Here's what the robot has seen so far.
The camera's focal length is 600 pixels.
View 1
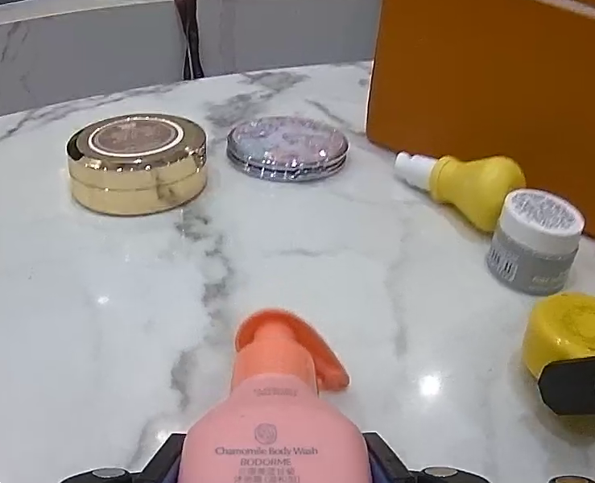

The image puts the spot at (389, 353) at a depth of 8.7 inches.
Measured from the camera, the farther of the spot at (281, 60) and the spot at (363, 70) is the spot at (281, 60).
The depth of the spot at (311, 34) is 56.6 inches.
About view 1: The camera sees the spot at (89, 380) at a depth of 7.8 inches.
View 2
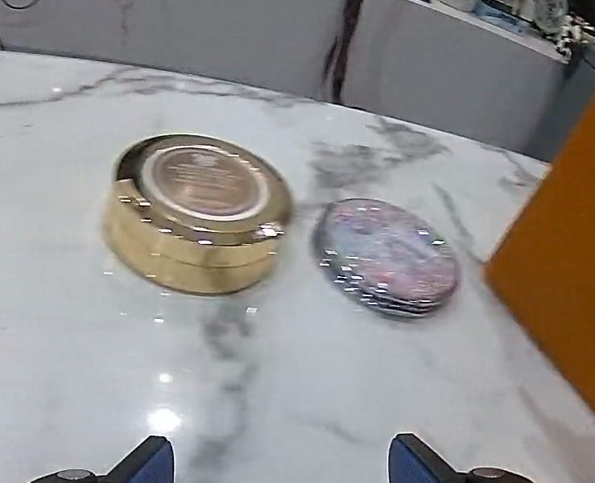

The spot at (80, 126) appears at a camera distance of 11.4 inches.
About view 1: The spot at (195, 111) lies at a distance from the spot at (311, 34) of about 44.1 inches.
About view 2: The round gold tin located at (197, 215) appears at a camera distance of 8.6 inches.
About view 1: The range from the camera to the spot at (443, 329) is 9.2 inches.
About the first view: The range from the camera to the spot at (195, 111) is 16.1 inches.
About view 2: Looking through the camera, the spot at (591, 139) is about 9.3 inches away.
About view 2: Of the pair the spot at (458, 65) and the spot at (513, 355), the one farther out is the spot at (458, 65).
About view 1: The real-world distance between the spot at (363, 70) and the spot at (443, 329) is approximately 13.1 inches.
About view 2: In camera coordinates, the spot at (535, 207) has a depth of 10.5 inches.
